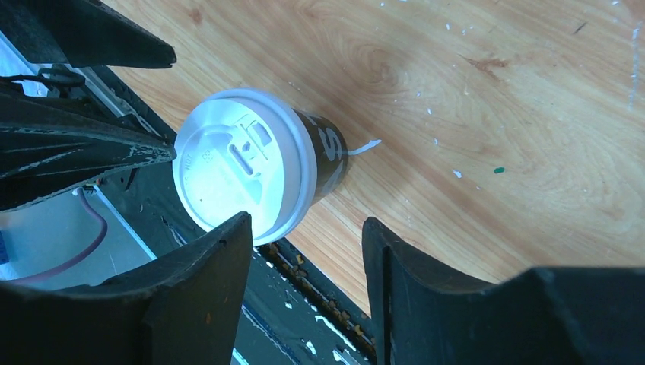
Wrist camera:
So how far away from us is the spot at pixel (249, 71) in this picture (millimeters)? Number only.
291

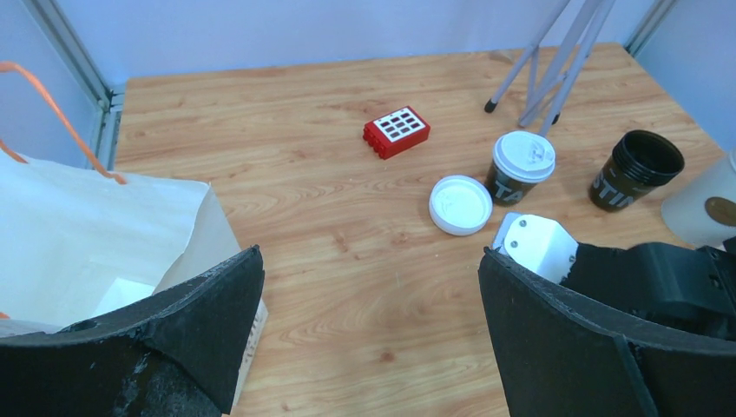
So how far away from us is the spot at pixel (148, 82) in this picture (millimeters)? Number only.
696

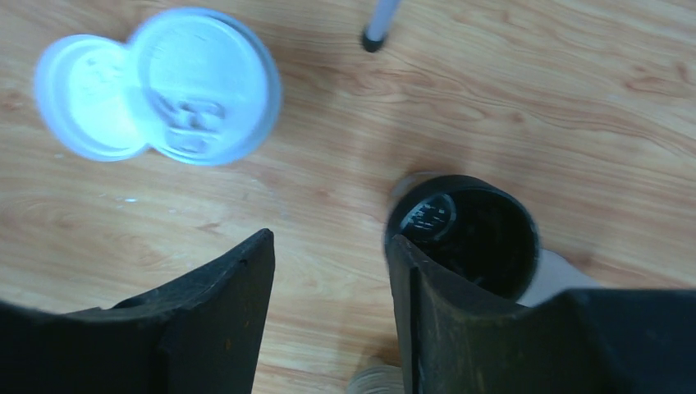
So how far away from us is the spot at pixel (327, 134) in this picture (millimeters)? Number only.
308

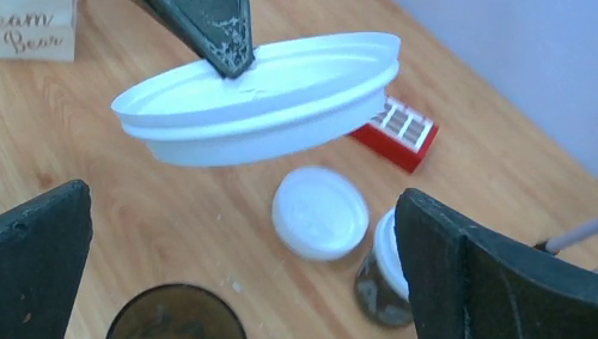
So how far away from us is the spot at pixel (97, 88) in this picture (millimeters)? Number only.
537

